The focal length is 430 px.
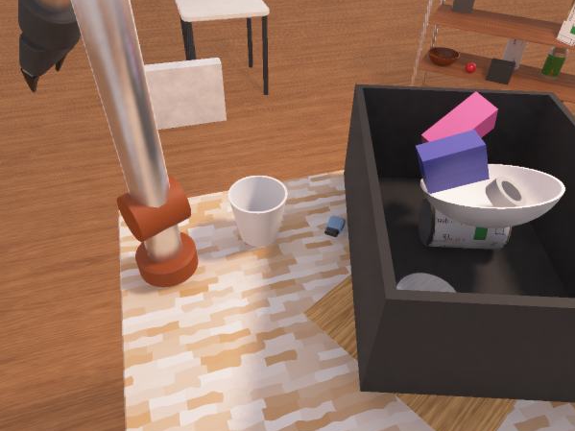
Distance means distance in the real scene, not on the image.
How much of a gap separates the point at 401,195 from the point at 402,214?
0.159ft

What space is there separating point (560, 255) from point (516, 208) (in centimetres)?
19.4

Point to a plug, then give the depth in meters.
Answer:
(334, 226), 0.652 meters

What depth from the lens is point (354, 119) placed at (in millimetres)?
640

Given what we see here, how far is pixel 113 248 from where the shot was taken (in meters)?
1.567

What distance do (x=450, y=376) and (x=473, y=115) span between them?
334 mm

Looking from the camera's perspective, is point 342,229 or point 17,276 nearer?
point 342,229

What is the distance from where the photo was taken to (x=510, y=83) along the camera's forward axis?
68.67 inches

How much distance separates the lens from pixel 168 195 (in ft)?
1.670

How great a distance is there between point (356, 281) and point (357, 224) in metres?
0.074

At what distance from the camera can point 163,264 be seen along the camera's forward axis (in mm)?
561

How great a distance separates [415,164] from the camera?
28.99 inches

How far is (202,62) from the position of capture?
79.40 inches

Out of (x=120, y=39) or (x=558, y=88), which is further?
(x=558, y=88)

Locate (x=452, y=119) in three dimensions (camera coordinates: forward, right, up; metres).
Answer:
(0.576, 0.223, 0.130)

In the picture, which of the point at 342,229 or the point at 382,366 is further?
the point at 342,229

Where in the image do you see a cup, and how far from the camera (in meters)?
[258, 201], 0.654 meters

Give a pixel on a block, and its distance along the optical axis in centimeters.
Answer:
[453, 161], 50.8 centimeters

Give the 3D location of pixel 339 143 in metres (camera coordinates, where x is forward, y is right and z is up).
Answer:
(2.095, 0.254, 0.352)

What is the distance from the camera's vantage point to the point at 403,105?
662 mm
